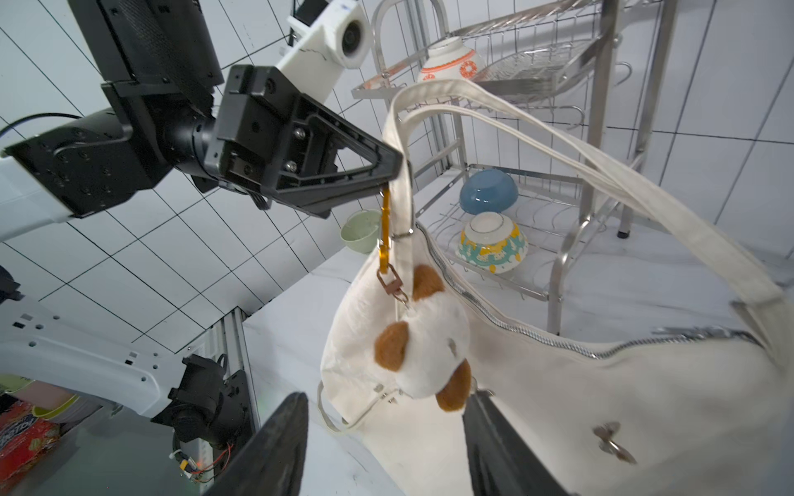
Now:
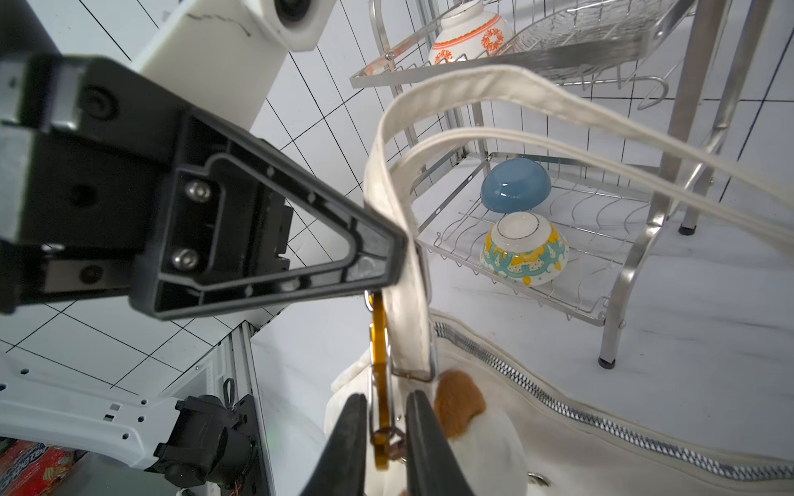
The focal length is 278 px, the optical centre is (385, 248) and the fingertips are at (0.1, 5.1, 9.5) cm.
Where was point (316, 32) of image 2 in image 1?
[361, 58]
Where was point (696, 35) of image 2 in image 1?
[596, 79]
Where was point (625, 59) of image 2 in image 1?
[549, 92]
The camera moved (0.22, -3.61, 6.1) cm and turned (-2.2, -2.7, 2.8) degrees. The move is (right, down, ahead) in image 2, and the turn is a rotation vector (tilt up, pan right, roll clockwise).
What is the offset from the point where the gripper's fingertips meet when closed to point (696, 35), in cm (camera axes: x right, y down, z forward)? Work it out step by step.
Match in image 1: (596, 79)
Lens distortion: small
With the camera's turn undone = (596, 79) rotated by (2.2, 2.7, -2.8) degrees = (614, 46)
Disparity in x = 614 - 696 = -82 px
Pixels from centre = 614 - 385 = 229 px
Depth = (focal length * move right - pixels from centre * move ahead) / disparity = (278 * 0.22 - 229 * 6.1) / (-82) = (61.16 - 1396.9) / (-82) = -1335.74 / (-82) = 16.3 cm
Right of the camera ~ 18.3 cm
Down from the camera ~ -11.6 cm
From the fingertips = (right, down, depth) - fingertips = (18.3, -11.6, 16.3) - (0.1, 5.1, 9.5) = (18.2, -16.7, 6.8) cm
Between the fingers? no
